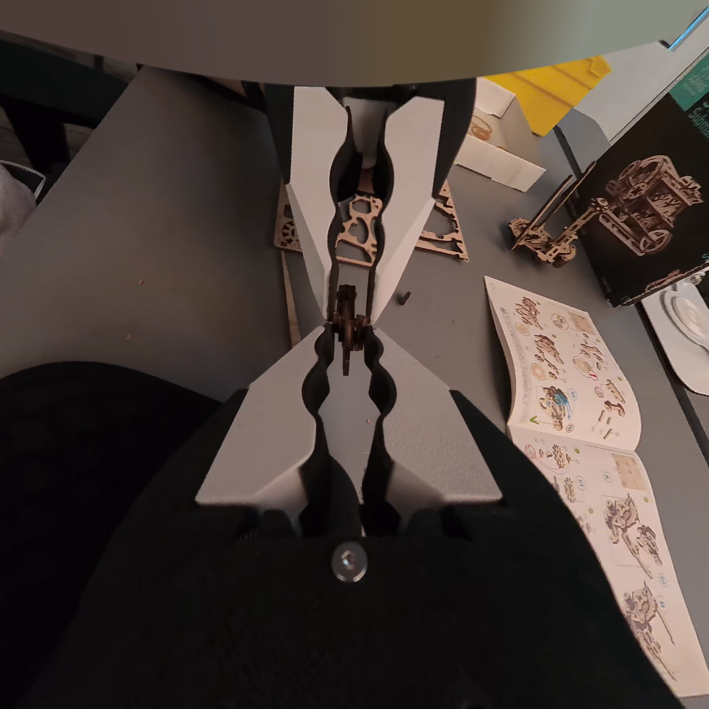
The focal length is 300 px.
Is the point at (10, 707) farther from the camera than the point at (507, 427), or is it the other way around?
the point at (507, 427)
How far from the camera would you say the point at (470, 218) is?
33.4 cm
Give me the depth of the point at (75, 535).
11.3 cm
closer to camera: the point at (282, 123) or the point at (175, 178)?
the point at (282, 123)
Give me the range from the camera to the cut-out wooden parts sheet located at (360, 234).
26.3 cm
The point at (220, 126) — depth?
25.9 cm
